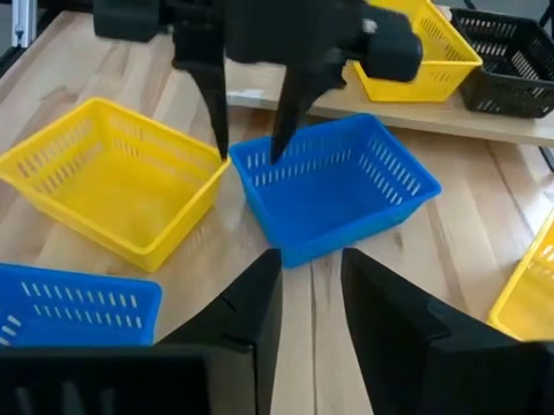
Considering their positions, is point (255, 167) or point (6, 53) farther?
point (6, 53)

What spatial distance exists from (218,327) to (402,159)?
31.0 centimetres

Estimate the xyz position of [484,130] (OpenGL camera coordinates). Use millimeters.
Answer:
(218, 81, -390)

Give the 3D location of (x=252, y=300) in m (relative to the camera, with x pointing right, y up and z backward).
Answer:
(-0.005, -0.018, -0.074)

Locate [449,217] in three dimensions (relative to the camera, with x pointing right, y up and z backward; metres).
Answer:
(0.168, -0.010, -0.365)

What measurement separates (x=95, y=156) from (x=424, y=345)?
37.2 cm

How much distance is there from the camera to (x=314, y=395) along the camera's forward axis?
0.836ft

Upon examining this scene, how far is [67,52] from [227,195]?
0.312 meters

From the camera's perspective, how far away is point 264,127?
16.65 inches

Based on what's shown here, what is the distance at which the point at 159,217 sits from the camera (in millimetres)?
335

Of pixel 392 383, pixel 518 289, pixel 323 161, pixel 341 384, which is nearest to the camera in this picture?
pixel 392 383

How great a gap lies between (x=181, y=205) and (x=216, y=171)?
48 mm

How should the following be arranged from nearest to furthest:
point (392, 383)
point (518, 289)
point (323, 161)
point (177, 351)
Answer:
point (177, 351), point (392, 383), point (518, 289), point (323, 161)

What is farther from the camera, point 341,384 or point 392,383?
point 341,384

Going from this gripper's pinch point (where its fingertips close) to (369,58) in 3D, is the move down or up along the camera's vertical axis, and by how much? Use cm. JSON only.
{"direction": "up", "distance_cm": 10.0}

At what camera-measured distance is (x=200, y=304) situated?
0.945 feet

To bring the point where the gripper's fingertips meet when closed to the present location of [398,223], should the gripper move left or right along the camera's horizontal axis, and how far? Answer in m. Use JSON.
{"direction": "right", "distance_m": 0.100}

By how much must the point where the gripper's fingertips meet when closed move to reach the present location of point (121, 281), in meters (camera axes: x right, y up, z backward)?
(-0.108, -0.028, -0.125)

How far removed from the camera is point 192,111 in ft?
1.409

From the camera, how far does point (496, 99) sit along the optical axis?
384 mm

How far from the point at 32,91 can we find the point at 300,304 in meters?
0.381

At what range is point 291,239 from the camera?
332 mm

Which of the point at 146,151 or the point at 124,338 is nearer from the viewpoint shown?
the point at 124,338

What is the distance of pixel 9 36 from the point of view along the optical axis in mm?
491

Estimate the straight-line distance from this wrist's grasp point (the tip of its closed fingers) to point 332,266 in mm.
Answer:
216

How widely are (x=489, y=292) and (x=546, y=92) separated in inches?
8.49

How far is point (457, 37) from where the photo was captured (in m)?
0.391
